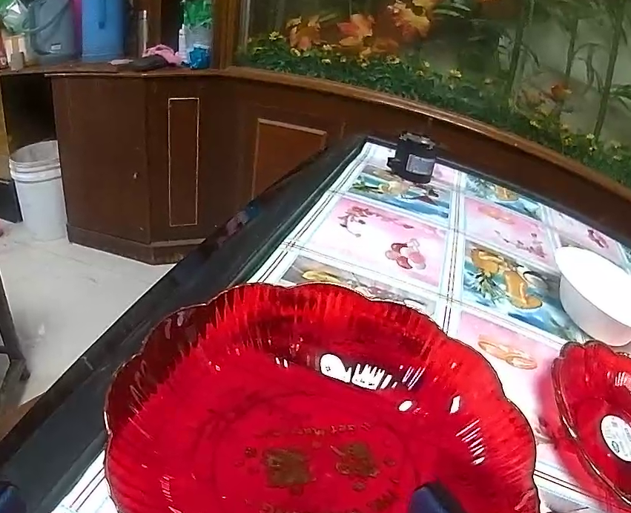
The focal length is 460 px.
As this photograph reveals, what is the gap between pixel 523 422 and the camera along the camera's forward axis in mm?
200

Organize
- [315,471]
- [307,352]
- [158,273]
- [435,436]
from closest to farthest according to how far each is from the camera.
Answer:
[315,471]
[435,436]
[307,352]
[158,273]

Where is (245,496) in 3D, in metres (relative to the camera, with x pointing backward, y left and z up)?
(-0.189, 0.030, -0.110)

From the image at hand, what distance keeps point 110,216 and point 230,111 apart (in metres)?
0.587

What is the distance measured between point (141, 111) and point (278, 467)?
4.481 ft

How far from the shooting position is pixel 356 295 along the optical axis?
281 mm

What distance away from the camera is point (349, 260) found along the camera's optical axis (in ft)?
1.303

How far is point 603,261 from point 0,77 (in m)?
2.024

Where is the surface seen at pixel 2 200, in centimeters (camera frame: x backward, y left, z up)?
(-171.9, 138.1, 32.5)

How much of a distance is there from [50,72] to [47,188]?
0.497 m

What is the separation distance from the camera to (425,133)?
131.2 centimetres

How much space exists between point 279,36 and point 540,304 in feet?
4.109

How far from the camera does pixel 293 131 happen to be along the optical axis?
1.418 m

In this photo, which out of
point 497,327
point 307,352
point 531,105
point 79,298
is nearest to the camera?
point 307,352

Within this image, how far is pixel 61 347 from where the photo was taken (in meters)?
1.171

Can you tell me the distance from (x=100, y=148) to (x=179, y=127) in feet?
0.966

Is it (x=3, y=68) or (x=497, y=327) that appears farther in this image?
(x=3, y=68)

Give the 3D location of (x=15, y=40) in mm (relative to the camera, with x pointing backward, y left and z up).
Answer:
(-1345, 1062, 909)

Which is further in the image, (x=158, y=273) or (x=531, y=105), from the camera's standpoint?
(x=158, y=273)

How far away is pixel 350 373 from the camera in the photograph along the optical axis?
0.892ft

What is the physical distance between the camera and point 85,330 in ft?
4.108

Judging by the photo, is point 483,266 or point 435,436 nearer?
point 435,436

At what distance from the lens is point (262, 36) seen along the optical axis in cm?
138.0
